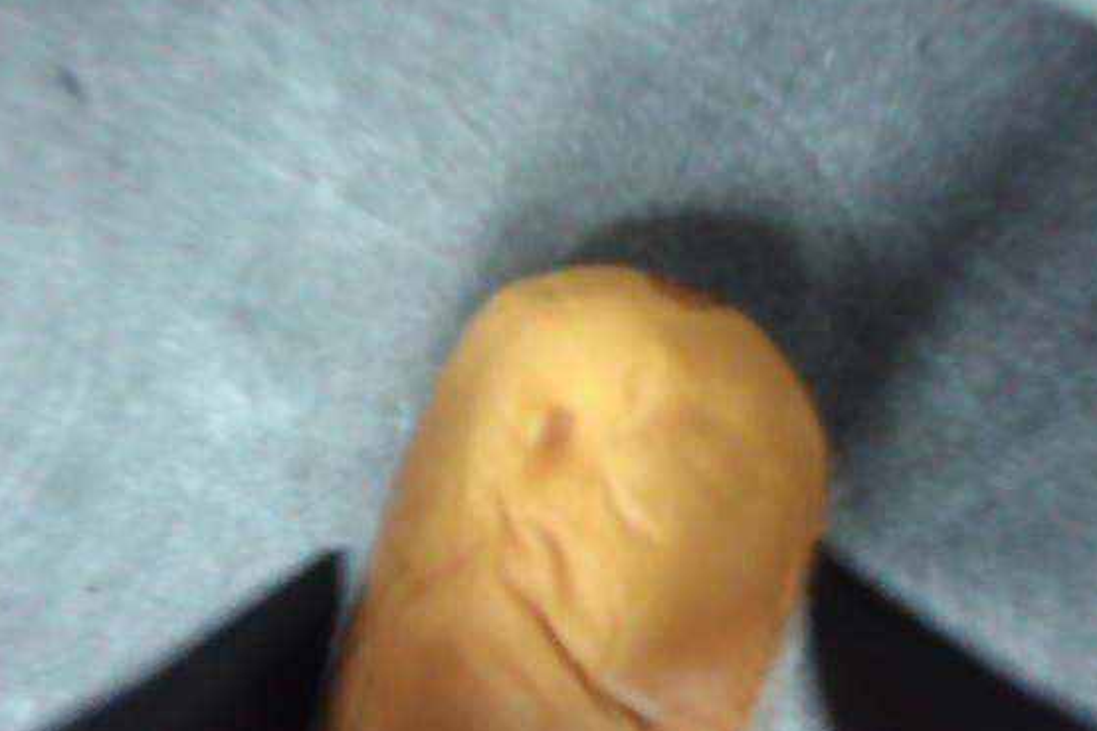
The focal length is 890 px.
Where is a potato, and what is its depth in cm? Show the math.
Pixel: (606, 502)
Edge pixels: (385, 523), (774, 645)
Size in pixels = sqrt((774 - 385)^2 + (645 - 523)^2) = 408 px
True size: about 4.2 cm
Distance from the camera = focal length * true size / size in pixels = 890 * 4.2 / 408 = 9.2 cm
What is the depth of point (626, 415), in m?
0.09
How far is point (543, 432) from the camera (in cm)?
8.8
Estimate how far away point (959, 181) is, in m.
0.11
